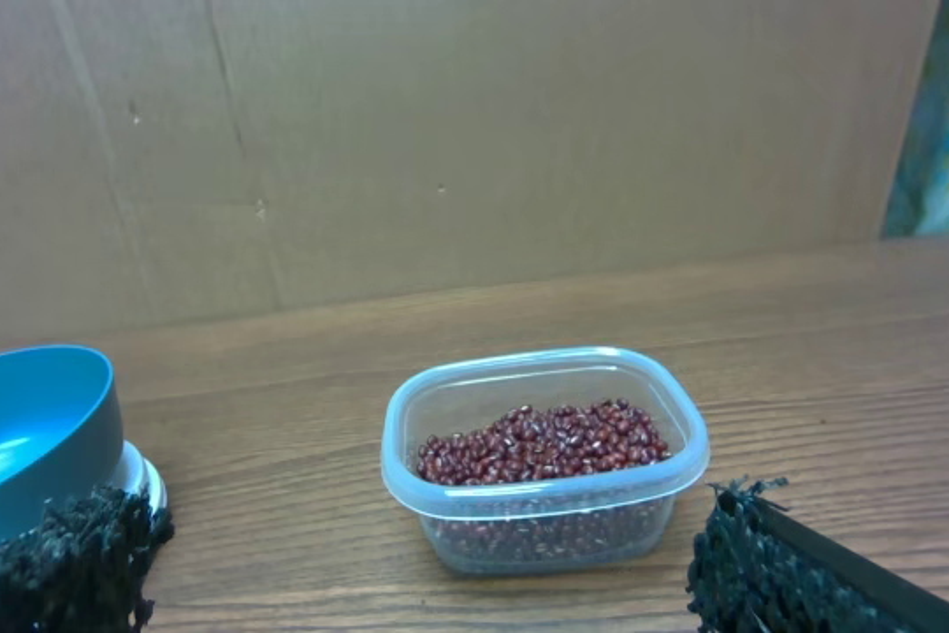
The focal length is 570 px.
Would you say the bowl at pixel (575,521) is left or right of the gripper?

Right.

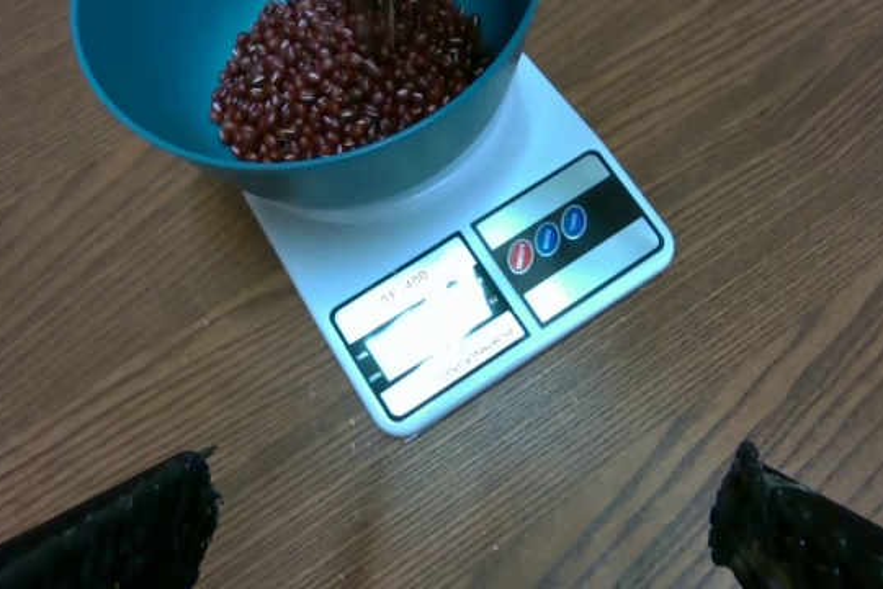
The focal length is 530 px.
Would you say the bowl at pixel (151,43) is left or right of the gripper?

Left.

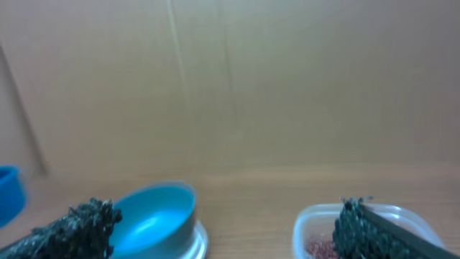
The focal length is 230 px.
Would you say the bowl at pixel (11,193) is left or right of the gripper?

Left.

